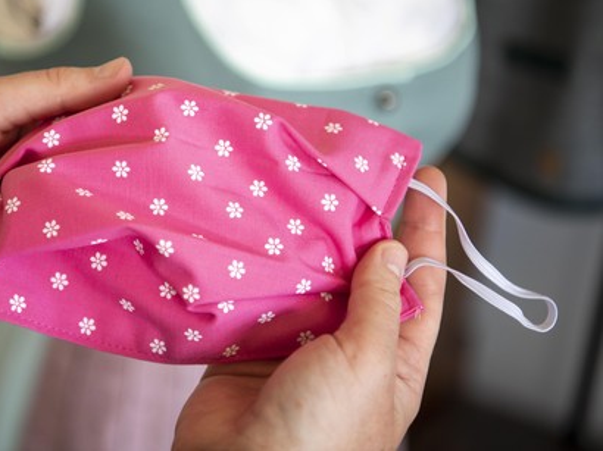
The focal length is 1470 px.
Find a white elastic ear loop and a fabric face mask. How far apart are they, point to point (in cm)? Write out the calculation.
White elastic ear loop: at (486, 272), depth ≈ 56.7 cm
Fabric face mask: at (181, 225), depth ≈ 56.2 cm
Difference in the image plane ≈ 11.9 cm
Depth difference = 56.7 − 56.2 = 0.5 cm
Straight-line distance = √(difference in the image plane² + depth difference²) = √(11.9² + 0.5²) = 11.9 cm
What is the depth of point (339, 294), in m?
0.566
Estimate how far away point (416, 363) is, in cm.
57.4
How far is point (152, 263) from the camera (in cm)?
56.6
